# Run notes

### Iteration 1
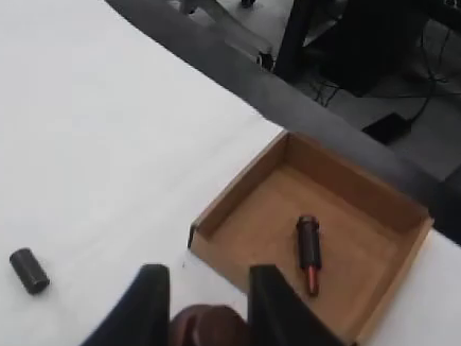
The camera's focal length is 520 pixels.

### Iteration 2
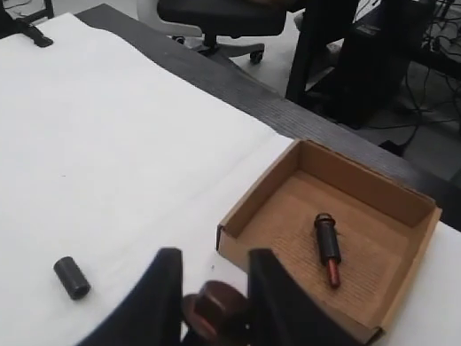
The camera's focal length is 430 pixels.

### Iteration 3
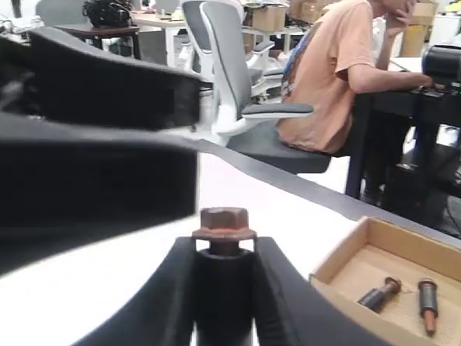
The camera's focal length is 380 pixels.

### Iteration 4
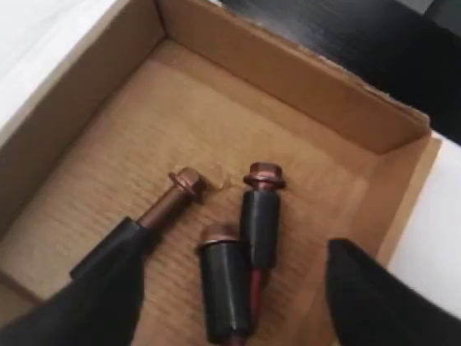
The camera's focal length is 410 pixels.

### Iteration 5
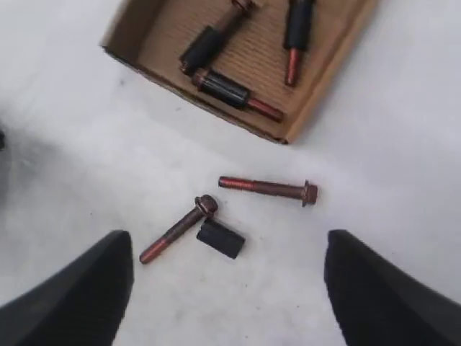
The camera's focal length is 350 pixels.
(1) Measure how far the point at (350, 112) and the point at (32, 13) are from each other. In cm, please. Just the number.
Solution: 28.2
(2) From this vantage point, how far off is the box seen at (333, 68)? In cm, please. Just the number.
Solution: 24.2
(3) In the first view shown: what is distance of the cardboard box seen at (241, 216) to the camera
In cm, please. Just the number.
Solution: 47.8
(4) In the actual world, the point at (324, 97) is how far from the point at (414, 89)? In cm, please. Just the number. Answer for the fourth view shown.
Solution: 7.6
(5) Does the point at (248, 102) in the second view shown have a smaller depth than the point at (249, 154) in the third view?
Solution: yes
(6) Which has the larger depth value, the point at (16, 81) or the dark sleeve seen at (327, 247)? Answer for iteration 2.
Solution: point at (16, 81)
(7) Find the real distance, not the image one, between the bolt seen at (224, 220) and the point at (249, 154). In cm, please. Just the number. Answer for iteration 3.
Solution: 146.0
